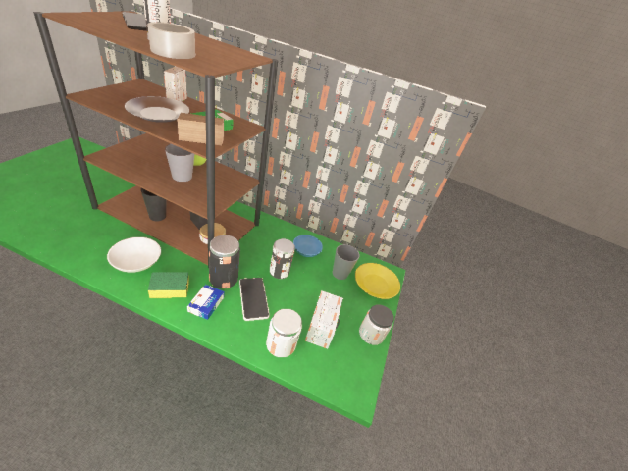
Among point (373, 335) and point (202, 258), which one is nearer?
point (373, 335)

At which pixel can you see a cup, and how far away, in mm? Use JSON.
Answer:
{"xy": [342, 265], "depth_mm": 1043}

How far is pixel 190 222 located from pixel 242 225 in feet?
0.596

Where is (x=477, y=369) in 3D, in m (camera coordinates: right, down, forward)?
(1.006, 0.825, 1.992)

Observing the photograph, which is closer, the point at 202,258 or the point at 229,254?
the point at 229,254

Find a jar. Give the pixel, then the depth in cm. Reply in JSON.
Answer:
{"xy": [224, 261], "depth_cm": 89.1}

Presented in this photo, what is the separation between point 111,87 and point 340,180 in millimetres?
832

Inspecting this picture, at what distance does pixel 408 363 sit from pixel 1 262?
247.0 centimetres

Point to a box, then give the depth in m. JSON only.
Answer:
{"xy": [206, 301], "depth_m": 0.898}

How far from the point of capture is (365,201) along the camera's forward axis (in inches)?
52.85

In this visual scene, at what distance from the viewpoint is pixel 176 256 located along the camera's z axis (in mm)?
1031

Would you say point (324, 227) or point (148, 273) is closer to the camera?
point (148, 273)

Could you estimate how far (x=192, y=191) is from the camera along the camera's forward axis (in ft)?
3.219

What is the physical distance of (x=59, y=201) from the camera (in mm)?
1111

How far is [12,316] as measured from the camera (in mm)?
1673

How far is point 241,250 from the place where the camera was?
1108mm

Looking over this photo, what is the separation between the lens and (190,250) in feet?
3.459

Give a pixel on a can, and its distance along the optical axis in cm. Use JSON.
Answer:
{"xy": [282, 258], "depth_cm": 98.1}

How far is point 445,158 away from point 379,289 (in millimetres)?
515

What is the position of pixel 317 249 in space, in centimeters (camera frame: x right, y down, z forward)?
(1.2, 5.2, 117.3)

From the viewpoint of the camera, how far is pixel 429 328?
85.03 inches
